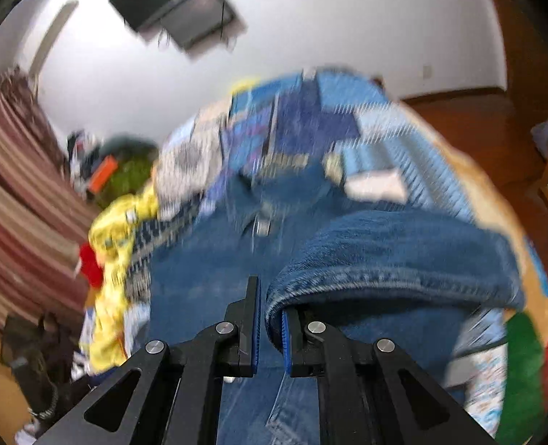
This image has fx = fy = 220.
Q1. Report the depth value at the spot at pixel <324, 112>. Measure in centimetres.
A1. 51 centimetres

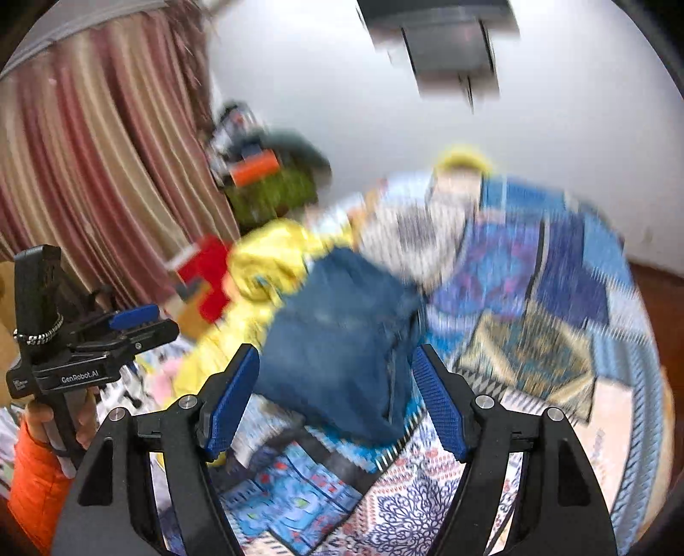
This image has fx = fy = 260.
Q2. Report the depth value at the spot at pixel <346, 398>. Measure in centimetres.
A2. 30 centimetres

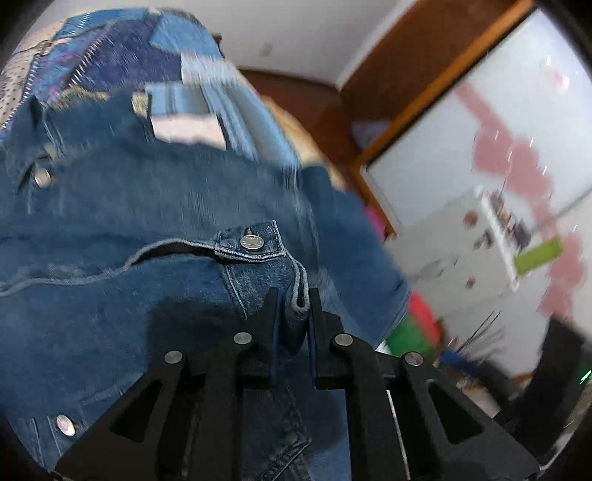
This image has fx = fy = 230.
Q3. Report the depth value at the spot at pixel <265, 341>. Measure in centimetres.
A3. 8 centimetres

